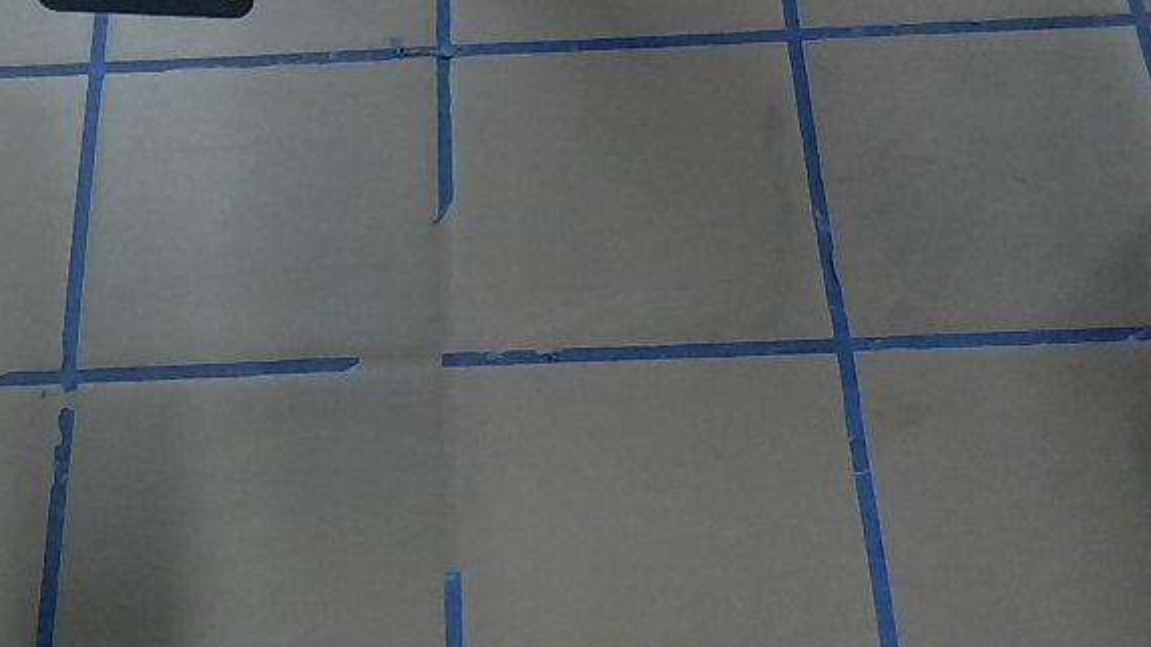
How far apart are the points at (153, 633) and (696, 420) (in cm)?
35.0
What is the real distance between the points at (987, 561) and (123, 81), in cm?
64.7
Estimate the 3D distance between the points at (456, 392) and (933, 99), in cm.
38.6
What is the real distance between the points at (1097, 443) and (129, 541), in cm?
58.2
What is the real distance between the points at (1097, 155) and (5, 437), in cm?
72.7
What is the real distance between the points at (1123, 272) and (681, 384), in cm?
28.8
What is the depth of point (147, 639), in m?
0.823
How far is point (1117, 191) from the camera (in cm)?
90.6
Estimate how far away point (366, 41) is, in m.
0.987
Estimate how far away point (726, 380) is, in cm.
86.7
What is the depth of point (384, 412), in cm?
87.0
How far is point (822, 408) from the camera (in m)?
0.859
